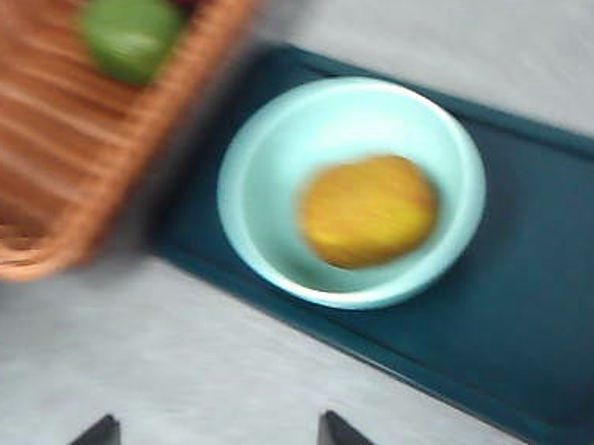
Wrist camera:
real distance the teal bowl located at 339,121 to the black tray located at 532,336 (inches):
5.8
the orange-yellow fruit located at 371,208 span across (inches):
2.6
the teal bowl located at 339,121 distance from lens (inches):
15.0
